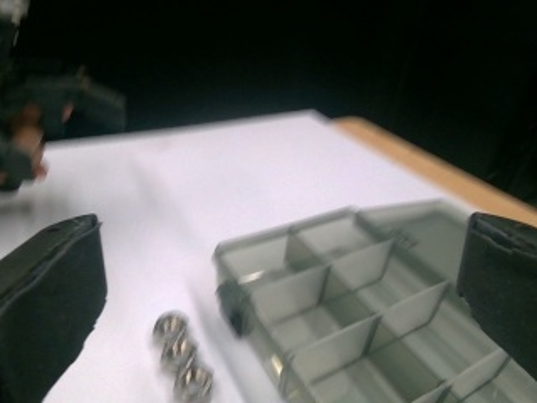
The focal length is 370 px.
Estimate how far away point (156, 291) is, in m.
0.275
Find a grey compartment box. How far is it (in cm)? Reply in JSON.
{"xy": [341, 303], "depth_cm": 25.6}
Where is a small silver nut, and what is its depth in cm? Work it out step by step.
Pixel: (192, 383)
Edge pixels: (175, 382), (212, 382)
Size in the image = 212 - 175 = 37 px
Physical size ≈ 2.2 cm
Depth = focal length · physical size / size in the image = 370 · 2.2 / 37 = 22.0 cm
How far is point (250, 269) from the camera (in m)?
0.294
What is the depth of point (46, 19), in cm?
63.8
